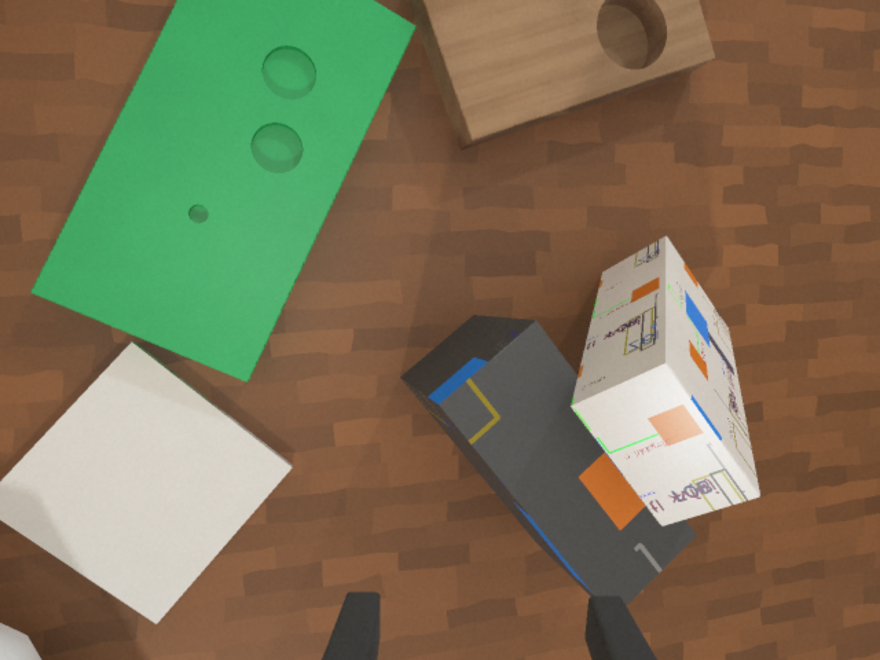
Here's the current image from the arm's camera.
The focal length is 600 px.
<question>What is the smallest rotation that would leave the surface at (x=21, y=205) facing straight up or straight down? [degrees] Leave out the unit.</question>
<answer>0</answer>
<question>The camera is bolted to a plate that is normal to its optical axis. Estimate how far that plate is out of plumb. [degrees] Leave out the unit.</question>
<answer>76</answer>
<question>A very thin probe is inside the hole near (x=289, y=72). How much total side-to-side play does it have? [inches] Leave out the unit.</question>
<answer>0.9</answer>
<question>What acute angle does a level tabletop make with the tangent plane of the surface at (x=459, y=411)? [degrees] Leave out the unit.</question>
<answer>0</answer>
